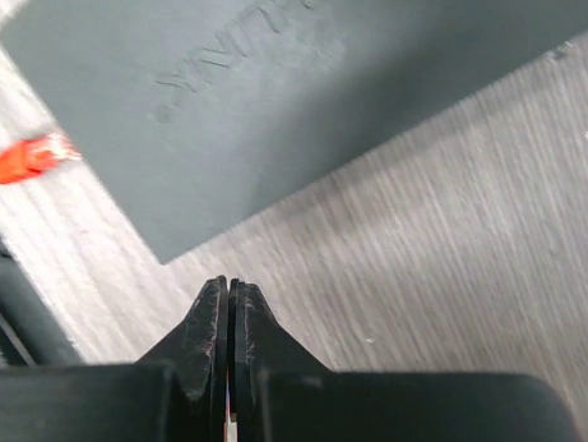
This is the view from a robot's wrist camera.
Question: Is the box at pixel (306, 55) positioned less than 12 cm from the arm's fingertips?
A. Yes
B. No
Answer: A. Yes

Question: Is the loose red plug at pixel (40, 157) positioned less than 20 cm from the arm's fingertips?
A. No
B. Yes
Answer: B. Yes

